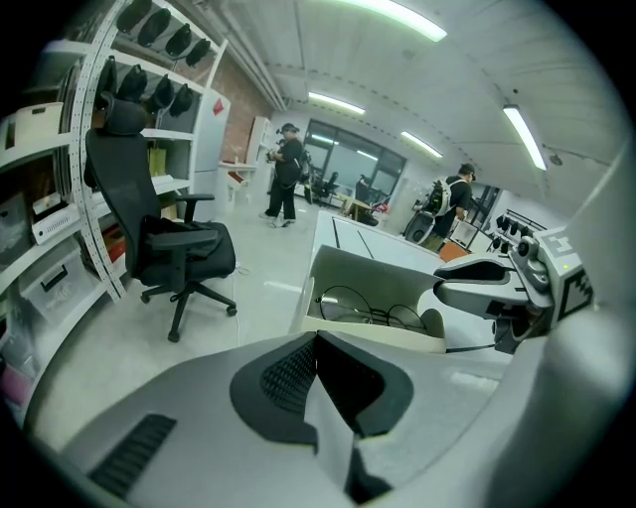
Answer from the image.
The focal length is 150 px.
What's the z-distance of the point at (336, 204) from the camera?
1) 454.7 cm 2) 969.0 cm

1

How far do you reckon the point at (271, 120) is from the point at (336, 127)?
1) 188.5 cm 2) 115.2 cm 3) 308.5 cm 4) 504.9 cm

1

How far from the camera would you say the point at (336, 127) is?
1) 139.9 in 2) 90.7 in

1

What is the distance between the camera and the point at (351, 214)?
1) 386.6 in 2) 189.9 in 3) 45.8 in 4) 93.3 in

4

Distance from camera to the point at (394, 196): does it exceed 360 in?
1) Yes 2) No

2

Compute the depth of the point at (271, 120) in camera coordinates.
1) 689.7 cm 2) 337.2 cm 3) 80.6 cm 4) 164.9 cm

2

